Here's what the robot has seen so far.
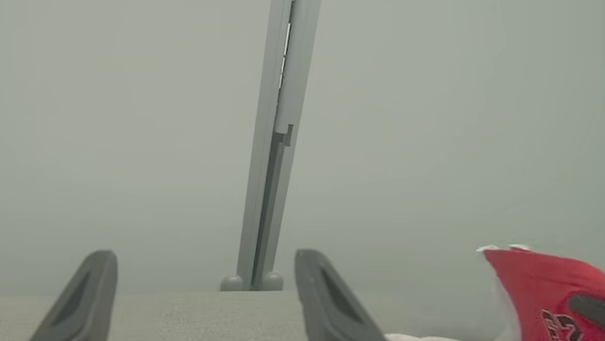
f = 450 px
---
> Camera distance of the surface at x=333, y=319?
8.3 cm.
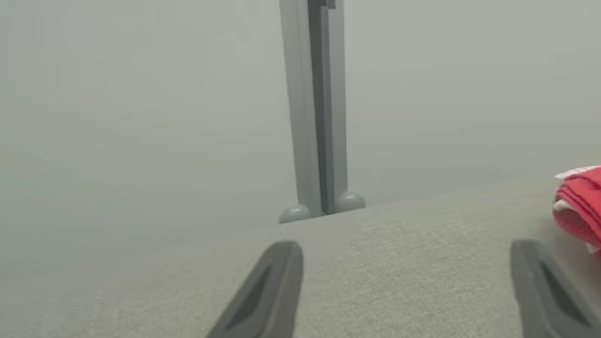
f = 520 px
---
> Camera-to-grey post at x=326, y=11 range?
Around 61.1 cm.
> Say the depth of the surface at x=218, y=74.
It's about 59.7 cm away.
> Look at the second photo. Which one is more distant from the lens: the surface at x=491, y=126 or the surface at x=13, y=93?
The surface at x=491, y=126, by depth.
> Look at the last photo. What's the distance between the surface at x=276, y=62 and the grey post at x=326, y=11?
They're about 8.1 cm apart.
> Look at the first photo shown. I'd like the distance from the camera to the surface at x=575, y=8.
85.3 cm from the camera.
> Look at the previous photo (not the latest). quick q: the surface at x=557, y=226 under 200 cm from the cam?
yes
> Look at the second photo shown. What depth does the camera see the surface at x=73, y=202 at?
That's 60.0 cm.
